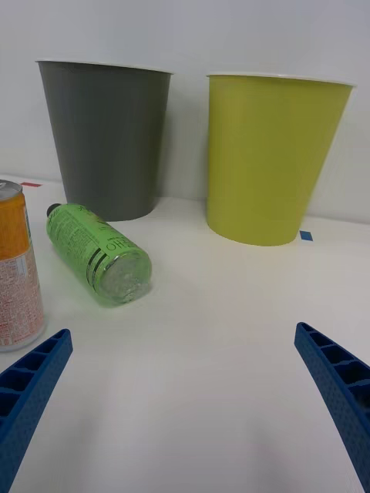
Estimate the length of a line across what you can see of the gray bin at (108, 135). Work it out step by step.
Real size ~ 16.5 cm
Edge pixels: (54, 137), (160, 148)
Size in pixels = sqrt((160 - 54)**2 + (148 - 137)**2) = 107 px
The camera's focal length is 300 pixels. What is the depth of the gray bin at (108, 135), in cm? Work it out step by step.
Depth = focal length * real size / size in pixels = 300 * 16.5 / 107 = 46.3 cm
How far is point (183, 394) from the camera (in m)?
0.230
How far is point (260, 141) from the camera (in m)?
0.391
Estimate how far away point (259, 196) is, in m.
0.431
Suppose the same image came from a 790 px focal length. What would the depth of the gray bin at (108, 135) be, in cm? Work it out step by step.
Depth = focal length * real size / size in pixels = 790 * 16.5 / 107 = 121.8 cm
